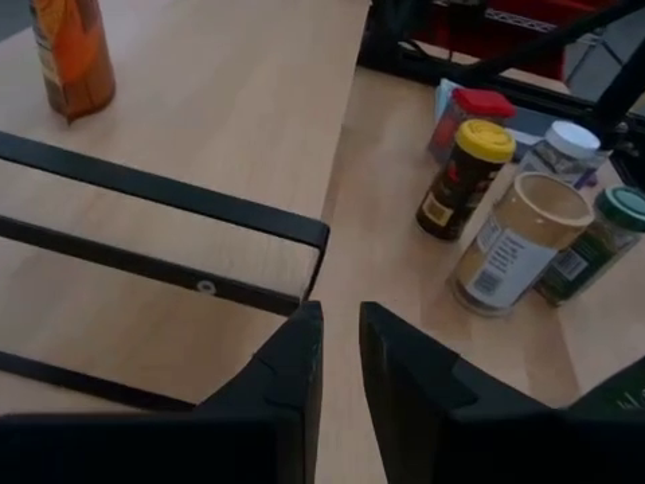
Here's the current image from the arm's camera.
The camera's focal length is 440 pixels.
Which is further off, point (26, 98) or point (364, 332)?
Answer:
point (26, 98)
Camera-to-point (493, 157) range? Measure in centimetres.
Answer:
~36.4 centimetres
I'm checking: point (578, 399) further than 60 centimetres from the camera?
Answer:
no
Is point (329, 292) or is point (281, 77) the farther one from the camera?
Answer:
point (329, 292)
What depth would a depth sensor at the camera report for point (505, 379)? Measure in centimetres.
Answer:
~33.4 centimetres
